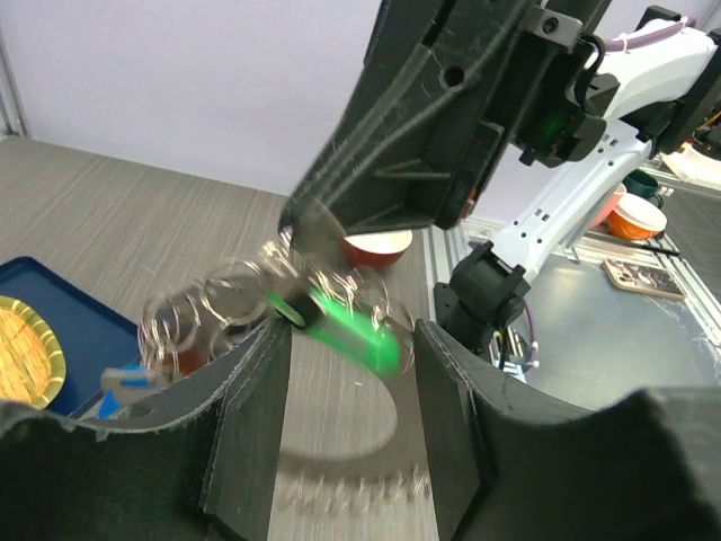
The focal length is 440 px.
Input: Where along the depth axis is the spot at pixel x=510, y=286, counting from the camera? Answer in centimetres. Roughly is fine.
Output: Roughly 49 centimetres from the viewpoint.
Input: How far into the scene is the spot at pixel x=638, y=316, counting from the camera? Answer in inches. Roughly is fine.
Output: Maybe 29 inches.
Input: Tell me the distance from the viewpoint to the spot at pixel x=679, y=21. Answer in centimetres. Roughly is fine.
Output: 39 centimetres from the camera.
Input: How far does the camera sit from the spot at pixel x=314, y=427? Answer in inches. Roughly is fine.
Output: About 19 inches.
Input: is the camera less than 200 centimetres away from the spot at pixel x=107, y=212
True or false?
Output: True.
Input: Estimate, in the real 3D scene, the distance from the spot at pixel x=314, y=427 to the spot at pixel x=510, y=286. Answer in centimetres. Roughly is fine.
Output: I get 26 centimetres.
